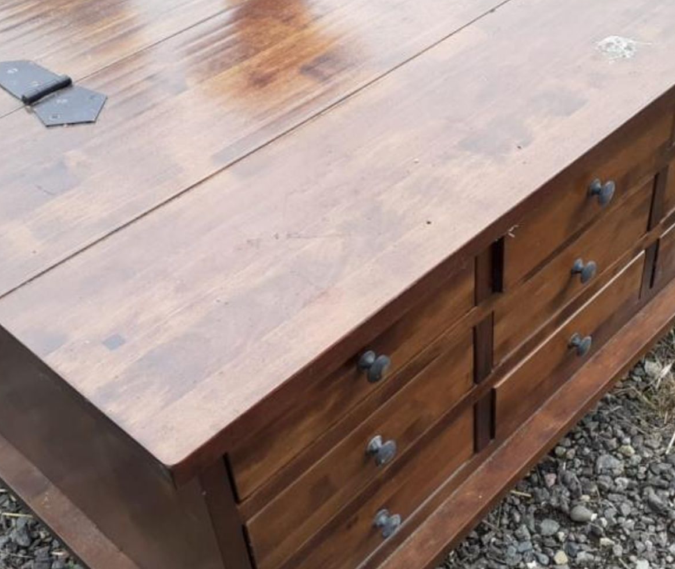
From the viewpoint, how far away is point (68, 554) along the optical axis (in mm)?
1771

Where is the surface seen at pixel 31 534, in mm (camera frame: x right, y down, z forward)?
(-537, 439, 1835)

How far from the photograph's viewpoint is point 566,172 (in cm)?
140

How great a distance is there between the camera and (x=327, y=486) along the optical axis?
139 centimetres

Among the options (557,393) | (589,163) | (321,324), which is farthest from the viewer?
(557,393)

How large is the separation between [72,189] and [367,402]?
0.49 meters

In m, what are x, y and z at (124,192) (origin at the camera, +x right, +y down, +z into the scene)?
(-0.28, -0.12, 1.39)

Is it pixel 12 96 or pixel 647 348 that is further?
pixel 647 348

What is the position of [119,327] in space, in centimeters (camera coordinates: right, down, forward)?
(-25, 5, 119)

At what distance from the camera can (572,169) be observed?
141cm

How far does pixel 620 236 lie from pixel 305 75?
1.99ft

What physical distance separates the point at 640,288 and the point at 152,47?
0.99 metres

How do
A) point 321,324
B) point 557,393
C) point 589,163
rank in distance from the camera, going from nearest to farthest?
point 321,324
point 589,163
point 557,393

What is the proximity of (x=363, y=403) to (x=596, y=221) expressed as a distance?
0.54 meters

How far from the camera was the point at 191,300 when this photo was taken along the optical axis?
3.99 feet

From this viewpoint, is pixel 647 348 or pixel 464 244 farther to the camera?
pixel 647 348

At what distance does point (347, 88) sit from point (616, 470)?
0.86 m

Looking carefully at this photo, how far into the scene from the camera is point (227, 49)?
5.47 ft

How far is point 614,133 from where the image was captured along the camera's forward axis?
1449 mm

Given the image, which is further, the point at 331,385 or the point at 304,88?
the point at 304,88

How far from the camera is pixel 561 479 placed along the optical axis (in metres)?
1.87

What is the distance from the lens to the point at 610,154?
156 cm

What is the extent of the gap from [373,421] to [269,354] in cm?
32
